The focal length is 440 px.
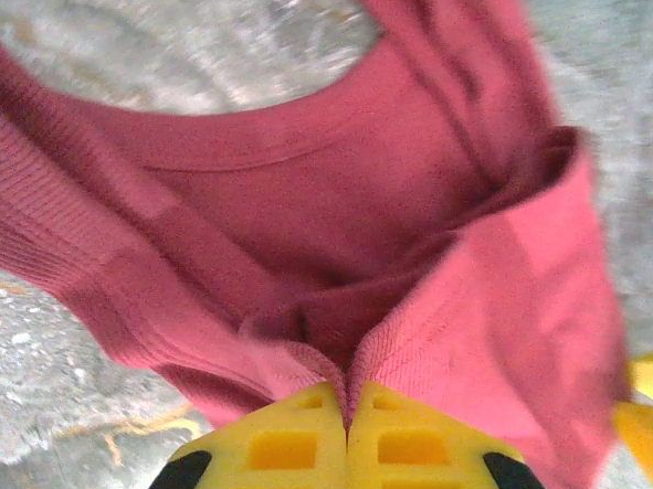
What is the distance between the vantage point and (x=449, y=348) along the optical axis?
0.513ft

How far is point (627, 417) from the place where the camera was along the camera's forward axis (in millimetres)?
213

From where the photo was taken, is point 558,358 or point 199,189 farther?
point 558,358

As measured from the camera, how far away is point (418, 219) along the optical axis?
0.17 metres

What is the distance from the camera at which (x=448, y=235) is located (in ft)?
0.53

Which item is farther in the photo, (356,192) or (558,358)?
(558,358)

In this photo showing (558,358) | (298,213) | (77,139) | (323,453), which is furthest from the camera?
(558,358)

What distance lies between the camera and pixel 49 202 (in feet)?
0.38

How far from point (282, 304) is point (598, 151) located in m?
0.19

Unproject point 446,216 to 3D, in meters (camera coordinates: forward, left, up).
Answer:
(0.176, -0.049, 0.011)

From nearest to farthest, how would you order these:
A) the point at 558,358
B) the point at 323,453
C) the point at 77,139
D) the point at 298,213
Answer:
the point at 323,453 → the point at 77,139 → the point at 298,213 → the point at 558,358

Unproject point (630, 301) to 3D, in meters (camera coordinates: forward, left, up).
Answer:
(0.253, -0.183, -0.035)

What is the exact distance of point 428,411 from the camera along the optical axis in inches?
2.98

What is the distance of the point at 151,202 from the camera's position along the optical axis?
129 millimetres

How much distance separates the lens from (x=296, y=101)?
151mm

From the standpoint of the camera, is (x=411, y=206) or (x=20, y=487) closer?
(x=20, y=487)

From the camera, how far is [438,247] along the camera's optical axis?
16.2 cm

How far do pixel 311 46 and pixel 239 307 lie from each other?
9.4 centimetres

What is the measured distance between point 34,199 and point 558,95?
0.725 ft

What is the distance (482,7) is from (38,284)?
184 mm

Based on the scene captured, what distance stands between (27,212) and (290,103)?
0.279 ft

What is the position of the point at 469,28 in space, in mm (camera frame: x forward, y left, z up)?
(171, -57, 87)

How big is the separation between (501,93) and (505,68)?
0.035ft
